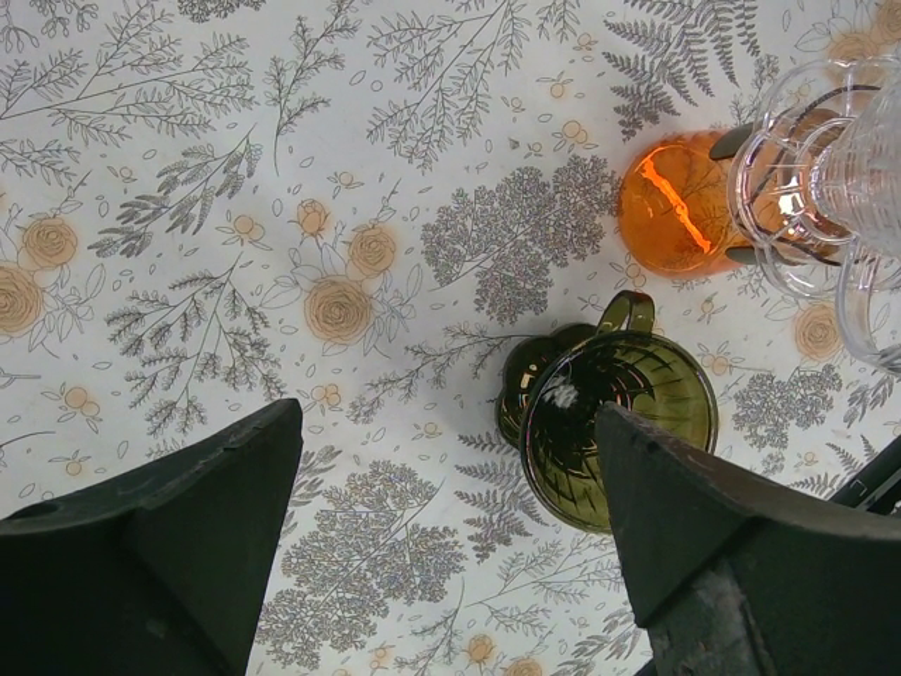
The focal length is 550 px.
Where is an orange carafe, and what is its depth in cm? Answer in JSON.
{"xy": [677, 228], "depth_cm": 31.1}
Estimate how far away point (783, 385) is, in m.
0.379
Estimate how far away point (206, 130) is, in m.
0.304
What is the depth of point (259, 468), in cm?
11.7
